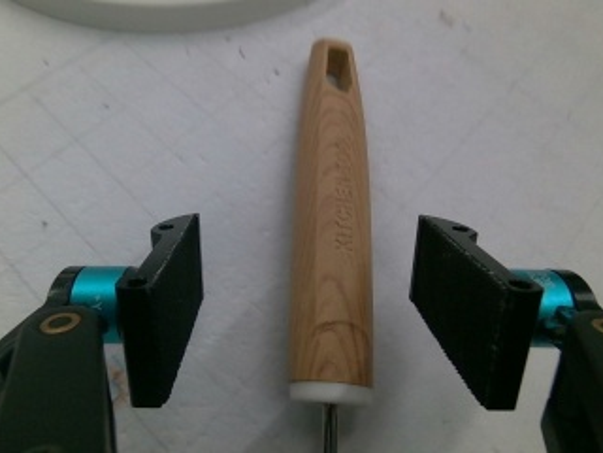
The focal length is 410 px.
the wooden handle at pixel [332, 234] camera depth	0.11 meters
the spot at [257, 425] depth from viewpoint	0.11 meters
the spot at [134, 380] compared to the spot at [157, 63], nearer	The spot at [134, 380]
